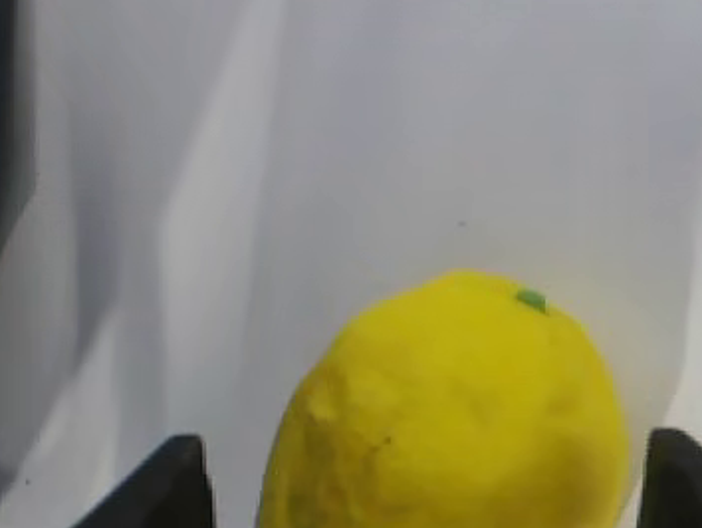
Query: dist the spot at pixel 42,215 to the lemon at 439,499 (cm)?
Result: approximately 13.3 centimetres
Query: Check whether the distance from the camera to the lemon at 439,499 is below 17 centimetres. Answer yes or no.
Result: yes
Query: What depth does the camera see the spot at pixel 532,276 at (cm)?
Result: approximately 15.6 centimetres
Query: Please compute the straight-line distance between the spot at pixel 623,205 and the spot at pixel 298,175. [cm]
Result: approximately 6.3 centimetres
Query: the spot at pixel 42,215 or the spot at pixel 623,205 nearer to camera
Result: the spot at pixel 623,205
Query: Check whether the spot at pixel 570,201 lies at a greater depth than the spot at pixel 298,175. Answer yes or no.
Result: no
